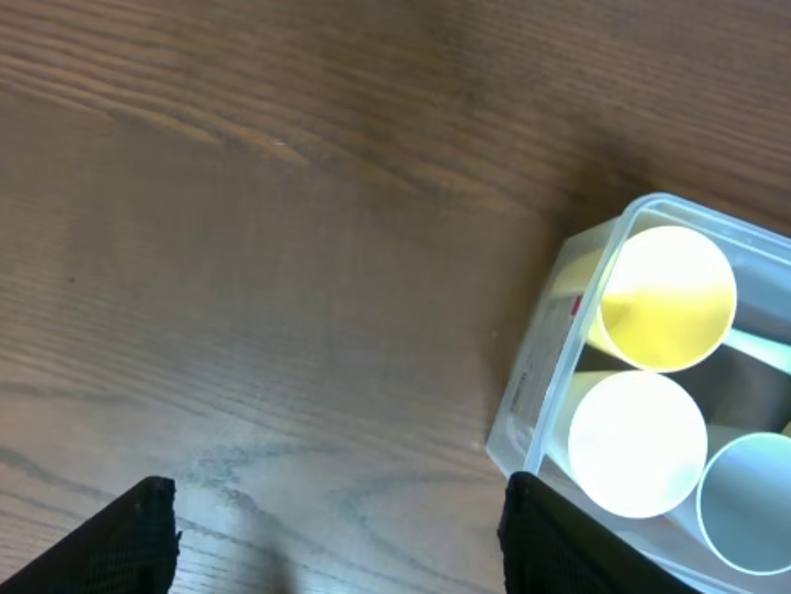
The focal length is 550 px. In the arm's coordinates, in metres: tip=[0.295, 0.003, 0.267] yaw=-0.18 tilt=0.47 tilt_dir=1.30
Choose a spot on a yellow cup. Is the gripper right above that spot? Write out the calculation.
Yellow cup: pixel (665, 315)
Where the gripper would land: (306, 363)
Offset right in the image ≈ 0.212 m
Offset up in the image ≈ 0.036 m
Image right, in the arm's axes = (cos(yaw), sin(yaw)) = (cos(-0.18), sin(-0.18)) = (0.984, -0.179)
Image up, in the arm's axes = (-sin(yaw), cos(yaw)) = (0.179, 0.984)
Move = offset right * image right + offset up * image up = 0.212 * (0.984, -0.179) + 0.036 * (0.179, 0.984) = (0.215, -0.003) m
Goal = tip + move = (0.295, 0.003) + (0.215, -0.003) = (0.510, 0.000) m
Distance to move = sqrt(0.215^2 + (-0.003)^2) = 0.215 m
Lined up (within 0.02 m)? 0.215 >= 0.02, so no
